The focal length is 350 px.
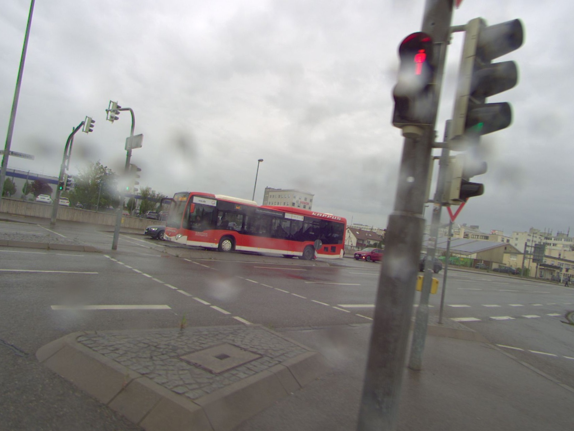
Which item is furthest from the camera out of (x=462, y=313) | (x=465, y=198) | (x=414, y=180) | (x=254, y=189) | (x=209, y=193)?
(x=254, y=189)

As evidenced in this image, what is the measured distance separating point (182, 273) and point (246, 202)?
10.4 metres

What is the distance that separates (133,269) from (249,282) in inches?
126

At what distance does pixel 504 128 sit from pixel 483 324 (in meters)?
8.76

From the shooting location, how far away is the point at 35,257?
926 cm

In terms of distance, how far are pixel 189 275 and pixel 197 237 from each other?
857 centimetres

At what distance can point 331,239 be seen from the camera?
24.2 m

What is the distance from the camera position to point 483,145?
257 cm

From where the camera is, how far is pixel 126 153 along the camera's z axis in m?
14.0

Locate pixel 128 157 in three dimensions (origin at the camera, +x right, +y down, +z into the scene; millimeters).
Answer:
(-6235, -2205, 14109)

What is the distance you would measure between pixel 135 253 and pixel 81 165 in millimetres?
78775

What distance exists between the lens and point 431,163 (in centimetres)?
255

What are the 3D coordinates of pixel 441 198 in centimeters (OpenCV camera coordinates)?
(210, -22, 479)

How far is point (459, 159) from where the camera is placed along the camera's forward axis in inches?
180

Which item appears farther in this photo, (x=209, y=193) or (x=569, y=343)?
(x=209, y=193)

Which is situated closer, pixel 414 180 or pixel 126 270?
pixel 414 180

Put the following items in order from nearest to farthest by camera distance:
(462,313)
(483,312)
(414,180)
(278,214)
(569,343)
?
(414,180) → (569,343) → (462,313) → (483,312) → (278,214)

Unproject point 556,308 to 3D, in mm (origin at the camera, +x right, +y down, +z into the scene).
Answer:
(14243, 4714, 18421)

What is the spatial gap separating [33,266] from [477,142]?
29.8 feet

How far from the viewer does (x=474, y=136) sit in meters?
2.39

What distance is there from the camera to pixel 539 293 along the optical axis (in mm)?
26453

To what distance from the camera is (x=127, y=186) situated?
13.9m

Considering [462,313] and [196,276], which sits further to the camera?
[462,313]
